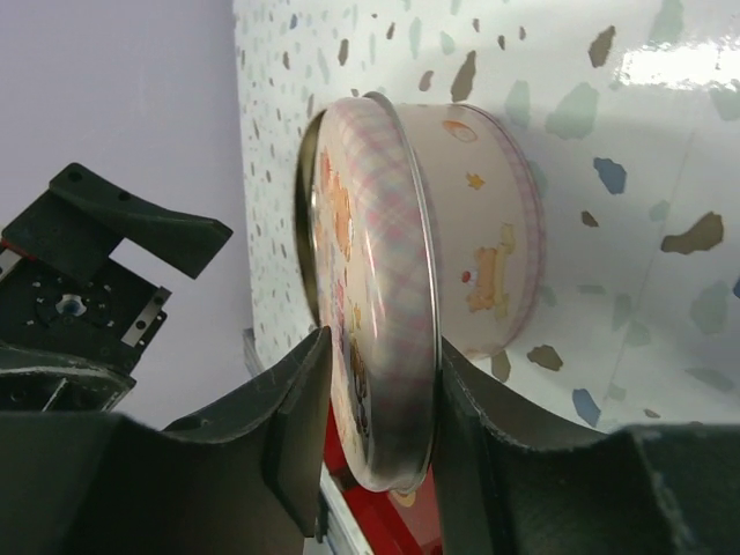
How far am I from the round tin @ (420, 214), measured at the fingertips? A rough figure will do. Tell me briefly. approx 0.05 metres
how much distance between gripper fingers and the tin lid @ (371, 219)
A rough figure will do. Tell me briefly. About 0.05 metres straight-line.
